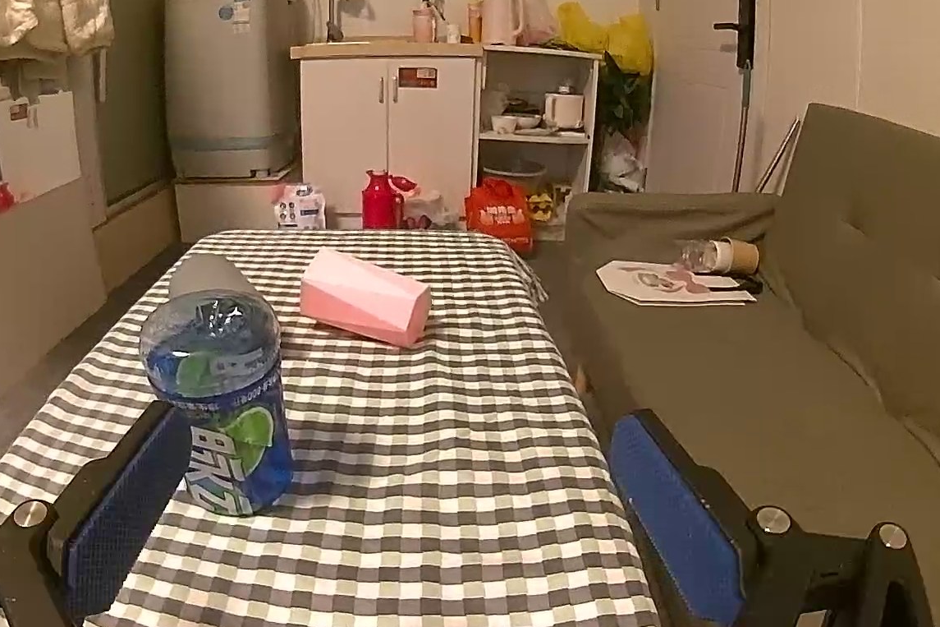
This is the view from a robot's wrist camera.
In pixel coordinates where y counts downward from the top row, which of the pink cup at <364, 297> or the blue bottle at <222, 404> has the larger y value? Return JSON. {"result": "the blue bottle"}
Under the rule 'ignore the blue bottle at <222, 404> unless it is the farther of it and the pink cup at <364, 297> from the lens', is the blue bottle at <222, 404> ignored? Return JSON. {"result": "yes"}
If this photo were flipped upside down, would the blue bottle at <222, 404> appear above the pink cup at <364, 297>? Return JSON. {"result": "yes"}
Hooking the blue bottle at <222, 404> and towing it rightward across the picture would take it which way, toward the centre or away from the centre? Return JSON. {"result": "toward the centre"}
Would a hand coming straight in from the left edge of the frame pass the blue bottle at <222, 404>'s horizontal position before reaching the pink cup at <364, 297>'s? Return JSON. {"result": "yes"}
